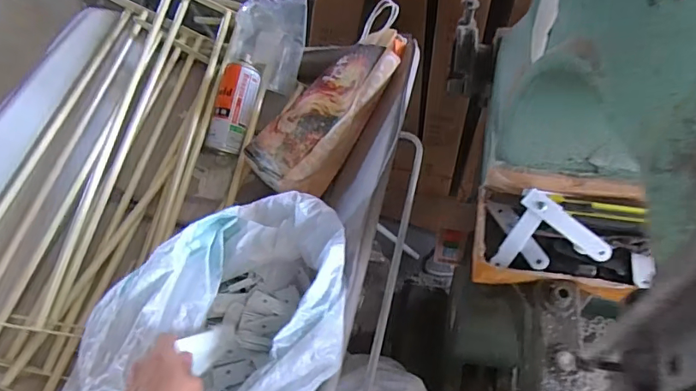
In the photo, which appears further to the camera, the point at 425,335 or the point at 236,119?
the point at 425,335

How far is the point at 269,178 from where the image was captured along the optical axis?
0.788m

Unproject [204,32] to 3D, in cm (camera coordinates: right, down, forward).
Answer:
(-29.6, -33.7, 102.9)

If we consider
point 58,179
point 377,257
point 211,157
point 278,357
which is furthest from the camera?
point 377,257

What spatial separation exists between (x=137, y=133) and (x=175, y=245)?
38.6 centimetres

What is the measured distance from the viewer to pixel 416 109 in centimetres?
138.8

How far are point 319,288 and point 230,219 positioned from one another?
0.561ft

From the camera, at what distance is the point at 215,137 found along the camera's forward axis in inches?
34.71

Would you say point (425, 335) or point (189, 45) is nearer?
point (189, 45)

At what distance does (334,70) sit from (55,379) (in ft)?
2.100

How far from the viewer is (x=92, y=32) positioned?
37.68 inches

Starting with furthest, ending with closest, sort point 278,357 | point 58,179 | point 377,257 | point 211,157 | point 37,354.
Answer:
point 377,257 → point 211,157 → point 58,179 → point 37,354 → point 278,357

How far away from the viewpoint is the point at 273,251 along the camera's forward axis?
0.613 meters

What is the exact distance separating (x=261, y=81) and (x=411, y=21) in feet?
1.310

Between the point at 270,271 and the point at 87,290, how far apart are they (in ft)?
1.065

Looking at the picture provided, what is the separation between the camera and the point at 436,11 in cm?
109.2

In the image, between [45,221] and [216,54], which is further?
[216,54]

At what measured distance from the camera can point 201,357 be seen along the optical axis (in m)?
0.512

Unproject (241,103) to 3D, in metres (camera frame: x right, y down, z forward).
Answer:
(-0.190, -0.164, 0.888)

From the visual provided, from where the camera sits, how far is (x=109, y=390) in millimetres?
492

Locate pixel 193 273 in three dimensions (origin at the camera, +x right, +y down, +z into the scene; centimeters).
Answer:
(-18.1, 9.1, 57.4)

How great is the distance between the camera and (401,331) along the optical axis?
1402mm

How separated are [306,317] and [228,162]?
0.468 metres
